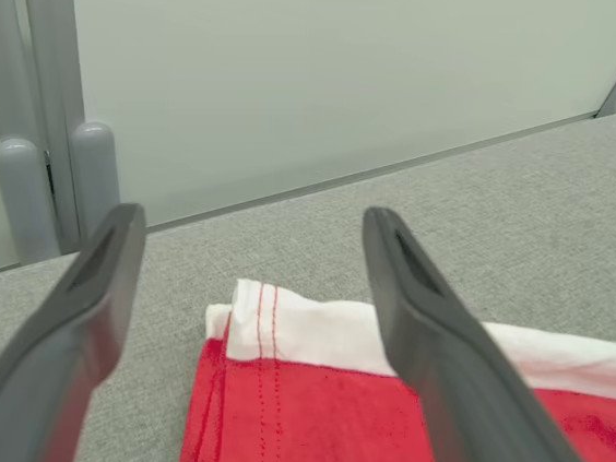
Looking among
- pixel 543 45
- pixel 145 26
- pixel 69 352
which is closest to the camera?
pixel 69 352

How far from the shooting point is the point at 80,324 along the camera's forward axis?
77 millimetres

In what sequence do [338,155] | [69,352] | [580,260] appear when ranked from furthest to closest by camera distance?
[338,155]
[580,260]
[69,352]

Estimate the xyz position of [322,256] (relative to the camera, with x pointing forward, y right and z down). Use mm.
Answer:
(253, 7, 11)

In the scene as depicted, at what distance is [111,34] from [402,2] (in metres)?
0.326

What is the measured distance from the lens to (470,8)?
660 millimetres

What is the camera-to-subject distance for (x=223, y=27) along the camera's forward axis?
19.20 inches

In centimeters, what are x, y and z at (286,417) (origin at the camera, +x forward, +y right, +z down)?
(17.9, -0.7, 6.1)

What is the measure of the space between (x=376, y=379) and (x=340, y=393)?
15mm

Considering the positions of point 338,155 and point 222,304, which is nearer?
point 222,304

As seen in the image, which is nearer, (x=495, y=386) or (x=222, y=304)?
(x=495, y=386)

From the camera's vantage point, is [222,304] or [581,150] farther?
[581,150]

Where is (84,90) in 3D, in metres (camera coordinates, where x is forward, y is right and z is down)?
(0.452, -0.201, -0.127)

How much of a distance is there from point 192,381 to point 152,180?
41.9 centimetres

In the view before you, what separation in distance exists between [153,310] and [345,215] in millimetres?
117

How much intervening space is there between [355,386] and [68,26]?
0.373 m

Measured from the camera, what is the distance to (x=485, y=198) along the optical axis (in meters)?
0.309

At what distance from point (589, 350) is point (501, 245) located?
0.075m

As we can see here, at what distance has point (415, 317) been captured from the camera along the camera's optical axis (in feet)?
0.277

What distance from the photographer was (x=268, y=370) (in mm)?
190

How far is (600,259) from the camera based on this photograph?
0.277 metres

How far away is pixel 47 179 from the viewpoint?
489 millimetres

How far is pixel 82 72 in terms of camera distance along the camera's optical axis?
439 millimetres
